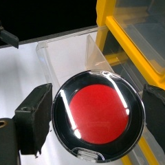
Q: Given the spot at (53,148) and the round case at pixel (98,115), return the one farther from the camera.
A: spot at (53,148)
Q: Given the spot at (150,46) and the spot at (111,87), return the one farther from the camera.
A: spot at (150,46)
Q: Depth to the spot at (123,153), please. Report lengths in mm. Roughly is fine. Just the number.
A: 74
Q: does the spot at (155,96) exceed 100 mm in distance from the camera
Answer yes or no.
A: no
Q: Checking: how far is the spot at (72,95) from my camera right now in mm? Roughly is fine. Just the number.
A: 87
